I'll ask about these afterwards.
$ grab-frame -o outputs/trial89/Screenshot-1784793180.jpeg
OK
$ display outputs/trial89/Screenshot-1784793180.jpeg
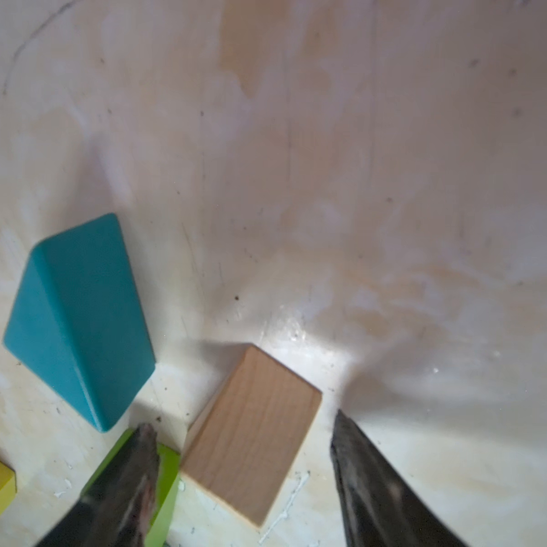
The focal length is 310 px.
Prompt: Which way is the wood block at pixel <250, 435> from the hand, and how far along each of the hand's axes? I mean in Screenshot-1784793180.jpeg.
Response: right: 0.1 cm; up: 1.1 cm; back: 0.7 cm

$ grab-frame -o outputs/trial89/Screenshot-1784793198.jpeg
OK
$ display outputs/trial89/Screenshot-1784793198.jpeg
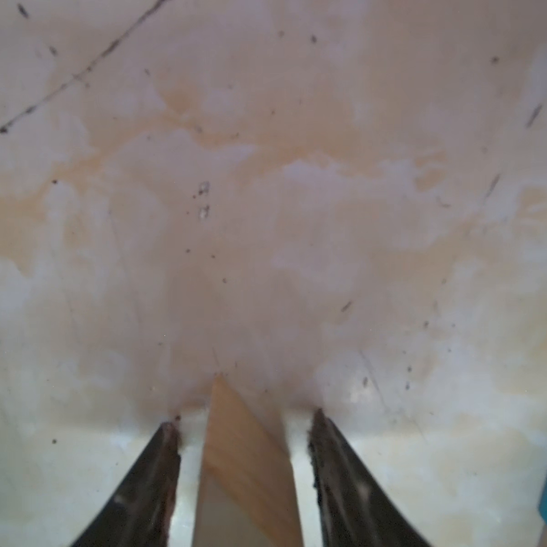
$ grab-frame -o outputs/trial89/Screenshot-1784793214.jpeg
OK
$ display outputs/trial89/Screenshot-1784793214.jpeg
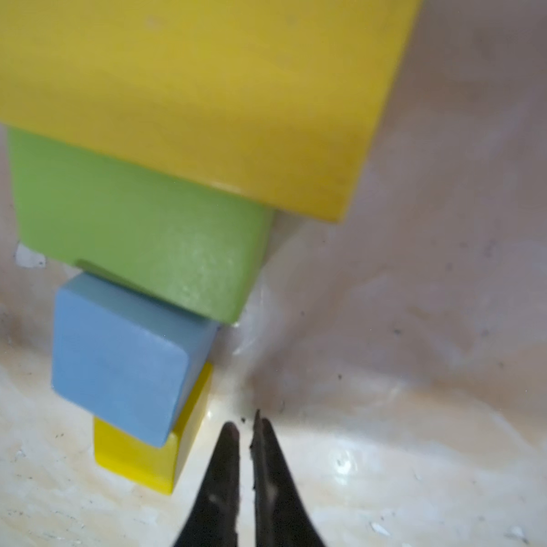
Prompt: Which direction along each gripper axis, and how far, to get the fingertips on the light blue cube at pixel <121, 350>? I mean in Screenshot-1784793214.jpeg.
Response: left: 2.6 cm; up: 4.5 cm; back: 1.4 cm

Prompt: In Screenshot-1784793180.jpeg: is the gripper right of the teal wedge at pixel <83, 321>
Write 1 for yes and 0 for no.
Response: 1

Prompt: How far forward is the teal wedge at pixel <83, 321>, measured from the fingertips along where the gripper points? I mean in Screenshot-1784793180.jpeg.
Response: roughly 0.5 cm

